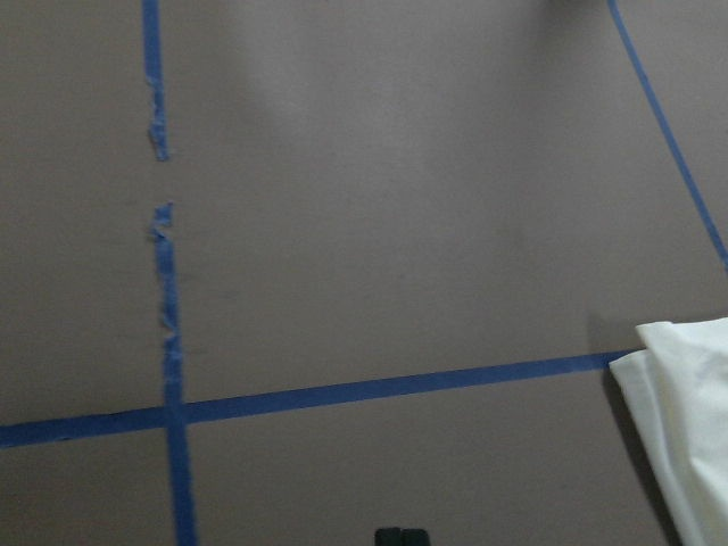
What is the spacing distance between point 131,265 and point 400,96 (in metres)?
0.213

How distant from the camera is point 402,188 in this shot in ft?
1.122

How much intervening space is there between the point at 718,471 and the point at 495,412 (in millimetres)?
154

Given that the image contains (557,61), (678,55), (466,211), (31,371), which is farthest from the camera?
(678,55)

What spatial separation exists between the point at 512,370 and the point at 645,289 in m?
0.127

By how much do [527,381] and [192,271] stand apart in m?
0.201

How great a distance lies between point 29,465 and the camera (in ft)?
0.757

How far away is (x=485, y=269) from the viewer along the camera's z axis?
13.17 inches

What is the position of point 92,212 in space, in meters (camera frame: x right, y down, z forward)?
(-0.144, -0.034, 0.280)

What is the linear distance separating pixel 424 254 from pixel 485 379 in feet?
0.272

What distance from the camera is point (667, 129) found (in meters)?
0.438

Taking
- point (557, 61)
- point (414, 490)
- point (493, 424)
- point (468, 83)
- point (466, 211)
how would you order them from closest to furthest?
point (414, 490), point (493, 424), point (466, 211), point (468, 83), point (557, 61)

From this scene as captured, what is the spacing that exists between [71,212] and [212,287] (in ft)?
0.271

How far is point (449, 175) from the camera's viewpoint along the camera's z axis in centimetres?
35.6

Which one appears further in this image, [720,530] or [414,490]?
[720,530]

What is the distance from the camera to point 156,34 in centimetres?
33.4

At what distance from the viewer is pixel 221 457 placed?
254 mm

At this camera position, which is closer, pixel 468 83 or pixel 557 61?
pixel 468 83

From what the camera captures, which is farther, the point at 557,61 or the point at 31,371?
the point at 557,61

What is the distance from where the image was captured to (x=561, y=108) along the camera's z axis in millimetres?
411

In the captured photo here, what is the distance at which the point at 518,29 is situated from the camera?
434 millimetres

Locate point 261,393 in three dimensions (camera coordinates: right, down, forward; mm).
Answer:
(-53, 60, 270)

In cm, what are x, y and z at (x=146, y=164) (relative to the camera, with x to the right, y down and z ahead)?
(-12.3, -6.3, 29.9)
